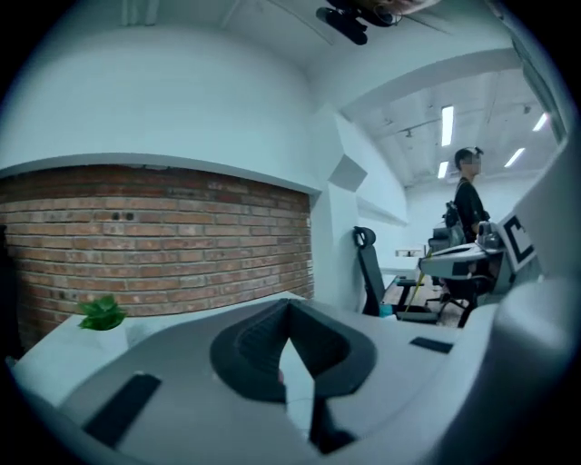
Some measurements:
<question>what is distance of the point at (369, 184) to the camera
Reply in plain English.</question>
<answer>Depth: 147.9 centimeters.</answer>
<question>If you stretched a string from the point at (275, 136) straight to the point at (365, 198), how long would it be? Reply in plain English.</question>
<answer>I get 111.0 centimeters.</answer>
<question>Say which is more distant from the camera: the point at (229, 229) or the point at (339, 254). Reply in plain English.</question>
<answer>That would be the point at (339, 254).</answer>
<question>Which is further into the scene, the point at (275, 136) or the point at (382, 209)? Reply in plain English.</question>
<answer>Looks like the point at (382, 209).</answer>
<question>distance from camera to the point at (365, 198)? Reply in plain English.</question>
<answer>About 133.3 centimeters from the camera.</answer>
